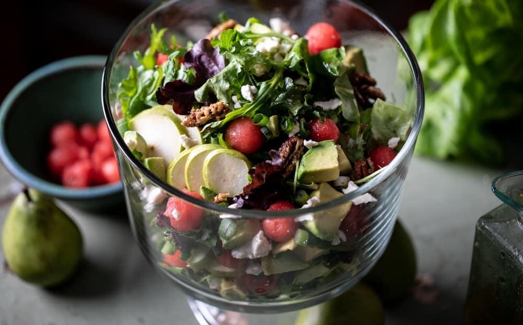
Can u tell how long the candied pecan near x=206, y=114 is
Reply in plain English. It comes to about 3.2 cm.
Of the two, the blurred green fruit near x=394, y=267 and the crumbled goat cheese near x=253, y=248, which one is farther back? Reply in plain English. My answer is the blurred green fruit.
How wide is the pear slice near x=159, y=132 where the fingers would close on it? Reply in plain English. 3.8 cm
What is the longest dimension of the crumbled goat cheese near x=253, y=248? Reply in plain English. Approximately 2.4 cm.
